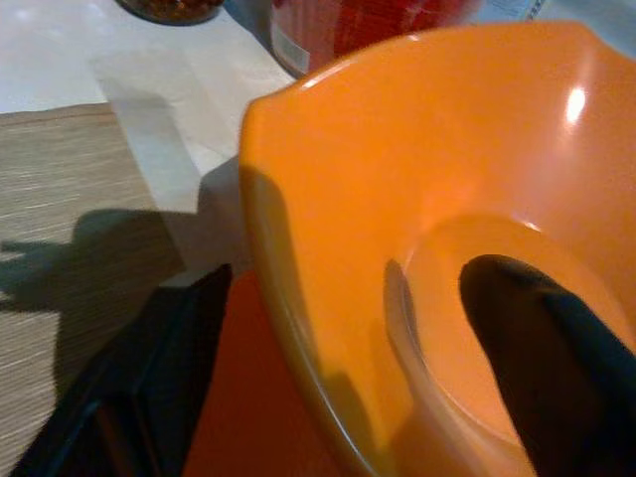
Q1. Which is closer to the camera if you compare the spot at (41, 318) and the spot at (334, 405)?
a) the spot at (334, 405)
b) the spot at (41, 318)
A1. a

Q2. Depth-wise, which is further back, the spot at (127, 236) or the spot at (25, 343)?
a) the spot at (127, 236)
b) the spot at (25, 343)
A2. a

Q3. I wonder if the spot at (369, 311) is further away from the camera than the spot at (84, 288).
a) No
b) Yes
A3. a

